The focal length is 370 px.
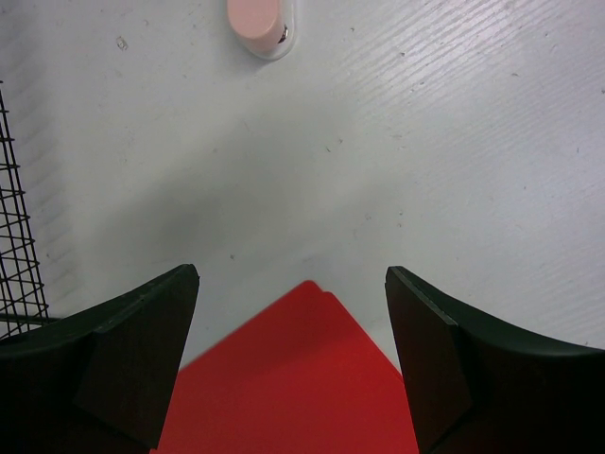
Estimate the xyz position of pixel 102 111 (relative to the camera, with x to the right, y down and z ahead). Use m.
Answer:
(-0.115, -0.068, 0.207)

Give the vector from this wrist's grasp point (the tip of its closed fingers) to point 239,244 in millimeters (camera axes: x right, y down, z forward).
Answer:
(-34, -9, 75)

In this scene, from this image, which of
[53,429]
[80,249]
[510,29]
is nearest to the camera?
[53,429]

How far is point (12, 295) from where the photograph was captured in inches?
9.85

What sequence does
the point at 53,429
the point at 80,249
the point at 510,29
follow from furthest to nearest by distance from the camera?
the point at 80,249
the point at 510,29
the point at 53,429

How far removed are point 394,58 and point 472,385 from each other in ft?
0.537

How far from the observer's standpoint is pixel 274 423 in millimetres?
262

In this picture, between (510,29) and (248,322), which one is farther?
(248,322)

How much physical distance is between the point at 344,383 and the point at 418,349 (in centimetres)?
15.4

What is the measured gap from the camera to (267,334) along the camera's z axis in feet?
0.791

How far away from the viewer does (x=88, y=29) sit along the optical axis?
0.194m

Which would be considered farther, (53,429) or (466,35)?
(466,35)

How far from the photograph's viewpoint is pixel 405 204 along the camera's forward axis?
0.681 ft

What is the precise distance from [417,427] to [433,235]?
0.402ft

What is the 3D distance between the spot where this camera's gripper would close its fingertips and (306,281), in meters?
0.080

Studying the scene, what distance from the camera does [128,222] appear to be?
227 millimetres

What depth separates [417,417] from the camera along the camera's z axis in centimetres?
11.0

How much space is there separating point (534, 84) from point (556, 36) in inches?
0.88

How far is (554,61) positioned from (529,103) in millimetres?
21

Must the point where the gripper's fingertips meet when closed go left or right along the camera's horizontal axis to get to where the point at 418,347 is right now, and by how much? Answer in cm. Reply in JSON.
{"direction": "right", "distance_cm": 3.9}

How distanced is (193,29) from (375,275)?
0.168 metres

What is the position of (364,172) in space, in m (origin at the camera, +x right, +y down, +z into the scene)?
(0.033, -0.033, 0.204)

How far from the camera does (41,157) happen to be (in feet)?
0.718

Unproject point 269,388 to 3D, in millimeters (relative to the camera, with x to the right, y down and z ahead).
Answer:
(-24, 108, 254)

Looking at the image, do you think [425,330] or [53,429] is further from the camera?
[425,330]

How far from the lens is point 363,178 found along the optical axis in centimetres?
20.5

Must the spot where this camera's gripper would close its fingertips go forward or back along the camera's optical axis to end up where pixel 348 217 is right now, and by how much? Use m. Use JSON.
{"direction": "forward", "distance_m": 0.063}
